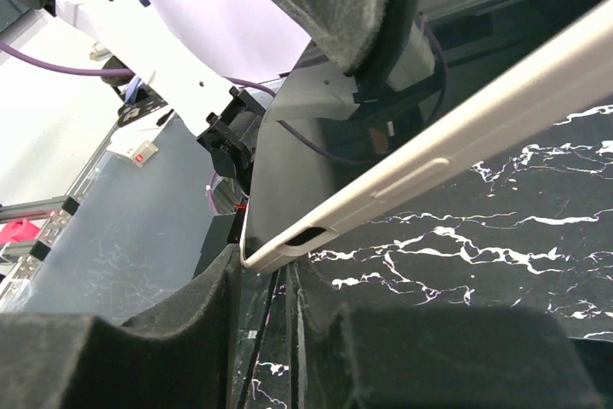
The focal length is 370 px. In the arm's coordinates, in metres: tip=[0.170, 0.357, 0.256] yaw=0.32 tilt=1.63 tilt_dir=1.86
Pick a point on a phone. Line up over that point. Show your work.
Phone: at (607, 360)
Spot straight below the gripper: (263, 251)
Offset right in the image ≈ 0.167 m
Offset up in the image ≈ 0.009 m, ignoring height (the point only appears below the landing spot because of the viewpoint)
Image right, in the arm's axes = (cos(yaw), sin(yaw)) = (cos(0.32), sin(0.32)) = (0.949, 0.315)
Image up, in the arm's axes = (-sin(yaw), cos(yaw)) = (-0.315, 0.949)
Move = offset right × image right + offset up × image up = 0.167 × (0.949, 0.315) + 0.009 × (-0.315, 0.949) = (0.156, 0.061) m
Goal = tip + move = (0.170, 0.357) + (0.156, 0.061) = (0.326, 0.418) m
Distance to move = √(0.156² + 0.061²) = 0.168 m
Lined up before moving (within 0.02 m)? 0.168 ≥ 0.02, so no
